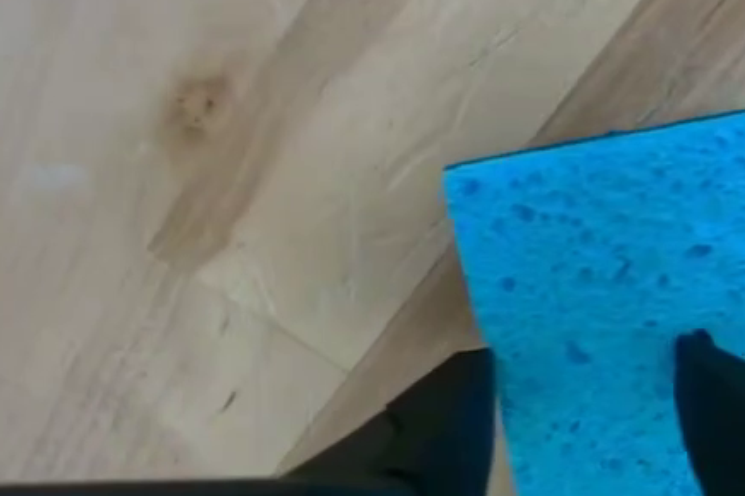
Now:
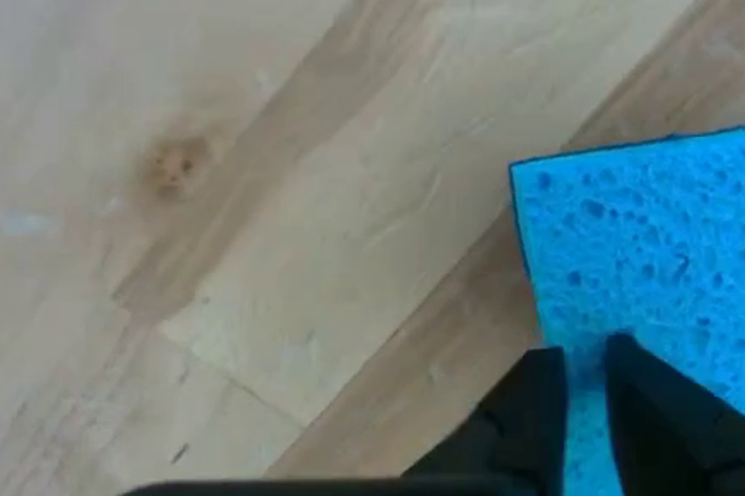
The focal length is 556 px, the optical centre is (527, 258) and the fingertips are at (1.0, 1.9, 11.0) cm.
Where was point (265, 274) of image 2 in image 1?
[297, 214]
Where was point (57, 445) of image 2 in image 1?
[111, 398]
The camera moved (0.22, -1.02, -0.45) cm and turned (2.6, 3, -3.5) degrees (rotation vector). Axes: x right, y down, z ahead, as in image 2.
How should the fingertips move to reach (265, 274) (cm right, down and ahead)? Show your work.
Same point in image 1: (297, 214)
Lens distortion: small
Corrected for the turn = (297, 214) rotated by (-2.6, -3, 3.5) degrees = (265, 223)
Disparity in y = 223 - 274 = -51 px
Pixels from centre = 223 - 258 = -35 px
Depth = (focal length * move down - pixels from centre * move ahead) / disparity = (556 * (-1.02) - (-35) * (-0.45)) / (-51) = (-567.12 - 15.75) / (-51) = -582.87 / (-51) = 11.4 cm
Right of the camera = (x - centre x) * depth / focal length = (265 - 527) * 11.4 / 556 = -5.4 cm
Down from the camera = (y - centre y) * depth / focal length = (274 - 258) * 11.4 / 556 = 0.3 cm
Offset = (right, down, depth) - fingertips = (-5.4, 0.3, 11.4) - (1.0, 1.9, 11.0) = (-6.4, -1.6, 0.4) cm
Between the fingers? no
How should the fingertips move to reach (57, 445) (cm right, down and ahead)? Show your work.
Same point in image 1: (111, 398)
Lens distortion: small
Corrected for the turn = (111, 398) rotated by (-2.6, -3, 3.5) degrees = (49, 404)
Disparity in y = 404 - 445 = -41 px
Pixels from centre = 404 - 258 = 146 px
Depth = (focal length * move down - pixels from centre * move ahead) / disparity = (556 * (-1.02) - 146 * (-0.45)) / (-41) = (-567.12 - (-65.7)) / (-41) = -501.42 / (-41) = 12.2 cm
Right of the camera ≈ -10.5 cm
Down from the camera ≈ 4.2 cm
Offset = (right, down, depth) - fingertips = (-10.5, 4.2, 12.2) - (1.0, 1.9, 11.0) = (-11.5, 2.3, 1.2) cm
Between the fingers? no
